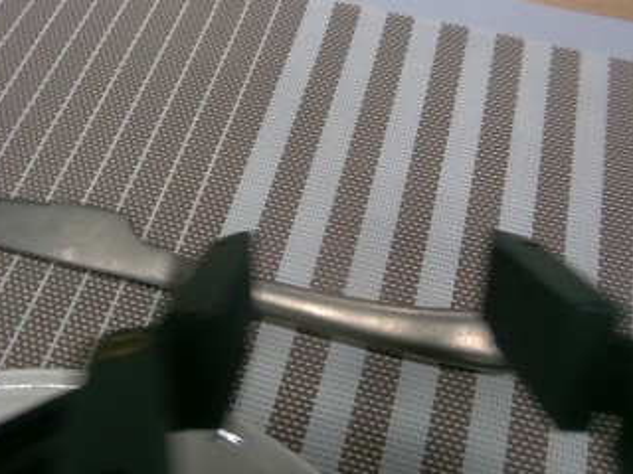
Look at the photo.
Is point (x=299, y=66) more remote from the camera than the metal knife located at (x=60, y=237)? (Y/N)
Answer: Y
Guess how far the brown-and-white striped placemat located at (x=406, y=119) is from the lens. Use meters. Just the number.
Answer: 0.160
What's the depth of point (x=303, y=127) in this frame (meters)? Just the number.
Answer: 0.159
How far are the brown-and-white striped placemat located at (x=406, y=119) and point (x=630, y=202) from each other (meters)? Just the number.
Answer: 0.084
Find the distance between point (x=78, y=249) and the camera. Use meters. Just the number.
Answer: 0.144
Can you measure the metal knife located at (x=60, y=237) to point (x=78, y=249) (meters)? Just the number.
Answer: 0.008
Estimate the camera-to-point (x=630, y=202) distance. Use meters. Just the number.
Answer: 0.147
